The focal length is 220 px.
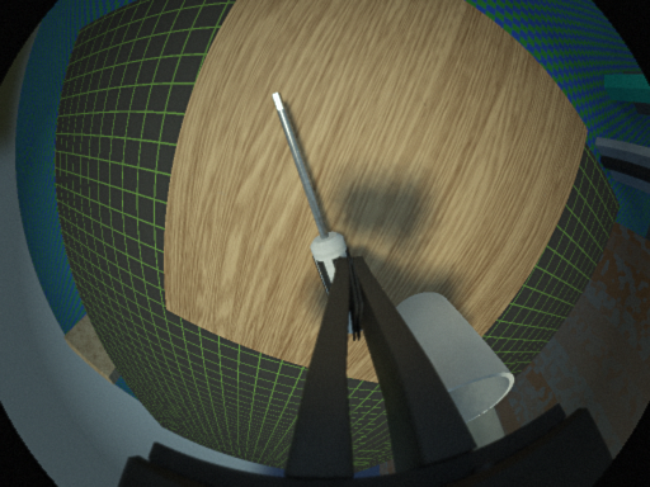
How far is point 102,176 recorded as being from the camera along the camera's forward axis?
0.127m

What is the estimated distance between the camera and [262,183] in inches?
5.04

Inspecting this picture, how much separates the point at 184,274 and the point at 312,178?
130 mm

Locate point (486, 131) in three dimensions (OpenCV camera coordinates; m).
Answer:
(0.104, -0.072, 0.105)

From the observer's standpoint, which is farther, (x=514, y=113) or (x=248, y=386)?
(x=248, y=386)

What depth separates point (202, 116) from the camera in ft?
0.364

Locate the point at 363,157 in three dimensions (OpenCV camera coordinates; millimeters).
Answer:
(22, -49, 120)

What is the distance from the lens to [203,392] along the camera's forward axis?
0.817ft

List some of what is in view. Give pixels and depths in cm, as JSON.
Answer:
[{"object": "cup", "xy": [457, 354], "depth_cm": 8.9}, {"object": "screwdriver", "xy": [325, 242], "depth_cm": 12.2}]

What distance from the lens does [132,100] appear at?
0.102m

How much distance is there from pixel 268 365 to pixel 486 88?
29.7 cm

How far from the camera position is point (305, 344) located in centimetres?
18.1

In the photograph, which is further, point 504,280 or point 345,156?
point 504,280

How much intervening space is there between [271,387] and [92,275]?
274 millimetres

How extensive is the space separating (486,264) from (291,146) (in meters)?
0.162

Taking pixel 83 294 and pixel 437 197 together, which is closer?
pixel 437 197

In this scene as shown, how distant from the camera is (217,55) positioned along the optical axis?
0.094 meters

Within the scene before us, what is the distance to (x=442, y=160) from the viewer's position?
117 millimetres
